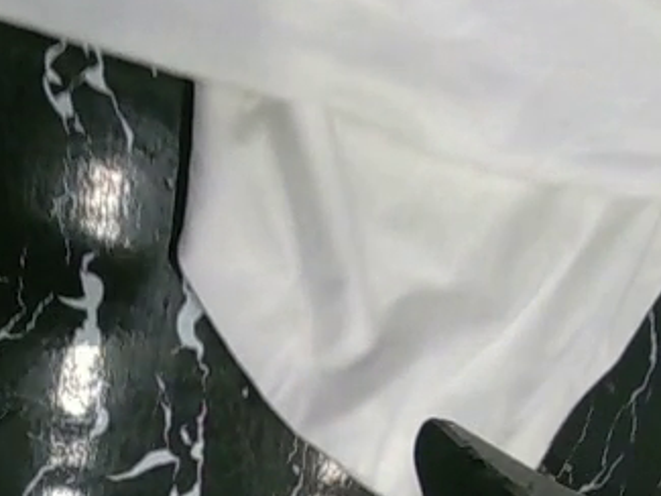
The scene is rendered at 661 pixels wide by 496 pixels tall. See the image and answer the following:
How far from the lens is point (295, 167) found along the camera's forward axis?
25.9 centimetres

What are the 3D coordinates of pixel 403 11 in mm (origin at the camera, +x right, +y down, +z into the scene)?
(23, -76, 271)

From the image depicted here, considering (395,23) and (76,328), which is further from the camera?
(395,23)

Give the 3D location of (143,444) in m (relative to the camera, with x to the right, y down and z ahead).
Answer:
(-0.060, 0.063, 0.247)

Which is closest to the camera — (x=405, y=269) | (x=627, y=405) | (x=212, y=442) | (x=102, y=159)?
(x=102, y=159)

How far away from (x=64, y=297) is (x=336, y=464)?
0.382 feet

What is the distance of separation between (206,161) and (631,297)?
0.620ft

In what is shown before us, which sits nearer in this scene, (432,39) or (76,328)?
(76,328)

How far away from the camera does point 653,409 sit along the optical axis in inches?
13.88

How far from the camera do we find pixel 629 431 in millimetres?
348

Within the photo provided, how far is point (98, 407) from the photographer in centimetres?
23.9

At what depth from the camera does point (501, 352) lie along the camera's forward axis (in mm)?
309

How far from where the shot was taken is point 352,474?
11.16 inches

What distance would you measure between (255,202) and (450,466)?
0.455 feet

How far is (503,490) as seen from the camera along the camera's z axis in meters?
0.108

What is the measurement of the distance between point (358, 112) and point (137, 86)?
0.074 m

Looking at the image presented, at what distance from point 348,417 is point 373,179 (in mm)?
83

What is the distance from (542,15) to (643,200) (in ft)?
0.286

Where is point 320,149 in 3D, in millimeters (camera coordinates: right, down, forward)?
(-4, -31, 263)

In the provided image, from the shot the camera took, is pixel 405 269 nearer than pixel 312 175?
No

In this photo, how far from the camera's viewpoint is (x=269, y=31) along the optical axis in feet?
0.819

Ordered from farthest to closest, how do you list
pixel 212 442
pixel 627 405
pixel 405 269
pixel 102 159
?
pixel 627 405 → pixel 405 269 → pixel 212 442 → pixel 102 159

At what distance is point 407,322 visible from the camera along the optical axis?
0.287 m
